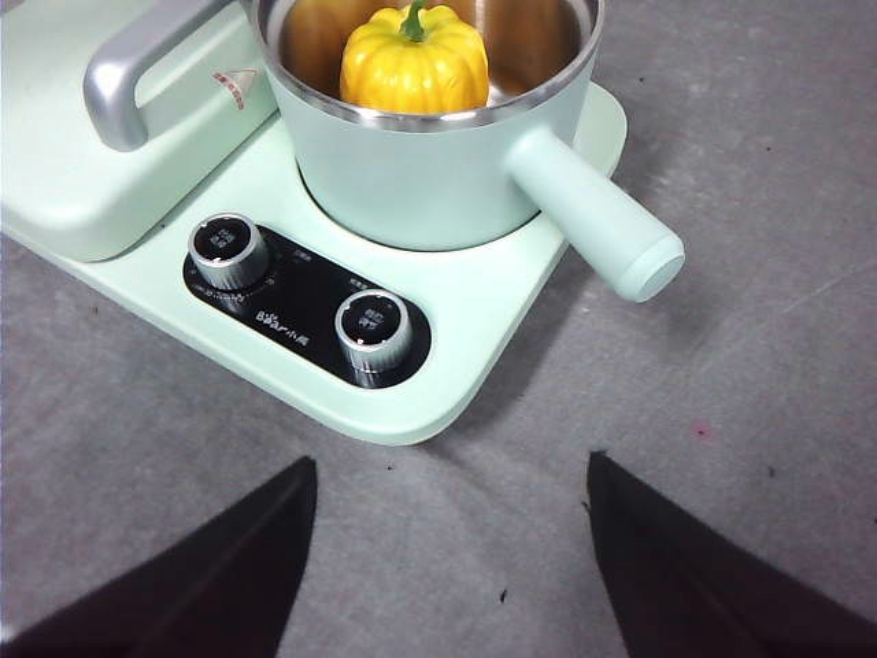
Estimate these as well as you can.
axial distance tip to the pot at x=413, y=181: 17 centimetres
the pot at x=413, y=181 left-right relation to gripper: left
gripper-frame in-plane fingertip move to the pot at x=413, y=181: 2 centimetres to the left, then 3 centimetres up
